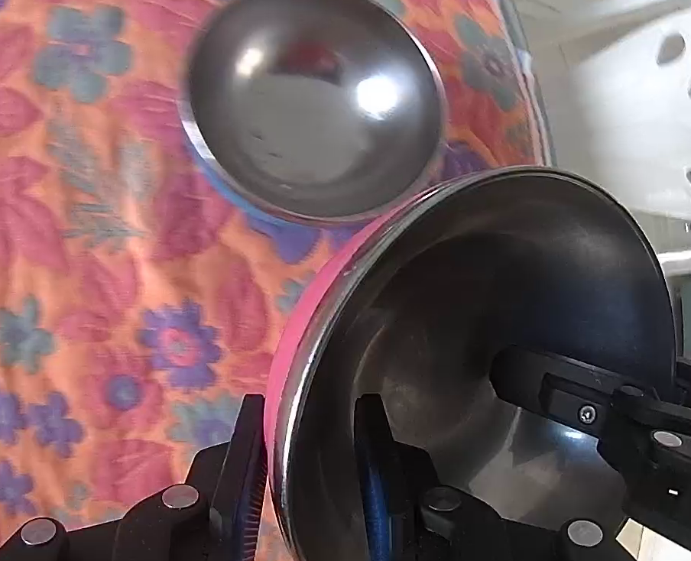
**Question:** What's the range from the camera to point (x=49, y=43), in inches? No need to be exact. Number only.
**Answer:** 8

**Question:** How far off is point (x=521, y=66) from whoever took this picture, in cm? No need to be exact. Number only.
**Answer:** 32

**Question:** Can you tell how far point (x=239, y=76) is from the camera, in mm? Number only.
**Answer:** 197

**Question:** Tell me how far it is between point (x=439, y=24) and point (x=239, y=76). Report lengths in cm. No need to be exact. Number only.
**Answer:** 18

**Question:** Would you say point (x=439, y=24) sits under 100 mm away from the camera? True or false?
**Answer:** false

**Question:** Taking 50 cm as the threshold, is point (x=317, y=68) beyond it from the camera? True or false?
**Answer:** false

